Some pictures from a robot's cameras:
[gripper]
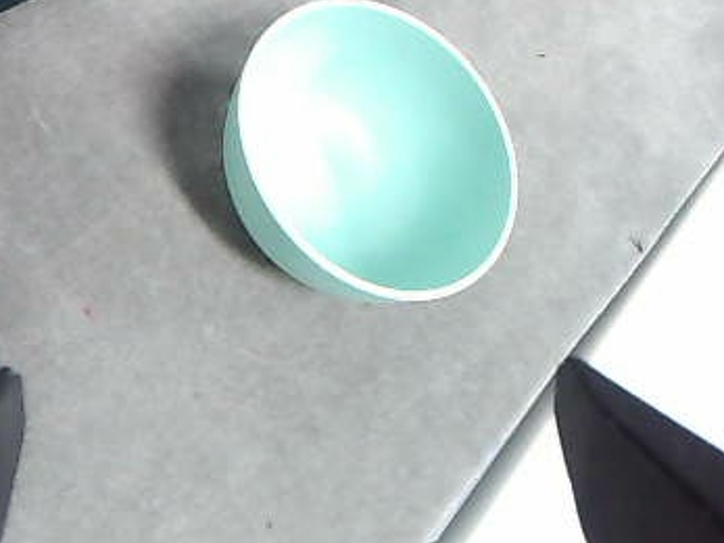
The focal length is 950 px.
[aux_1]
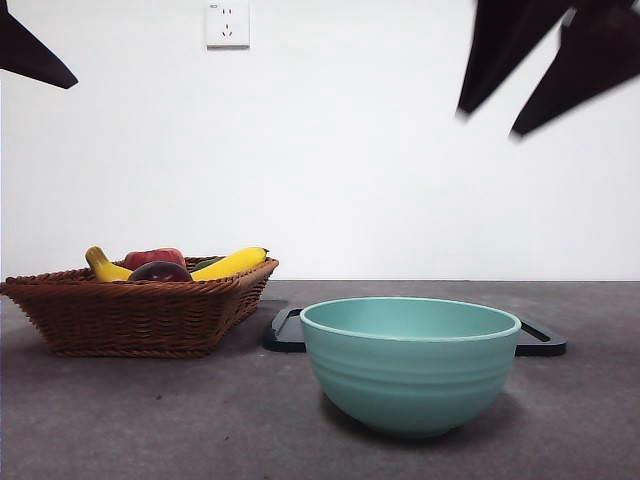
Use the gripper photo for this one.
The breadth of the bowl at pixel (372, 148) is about 116mm.
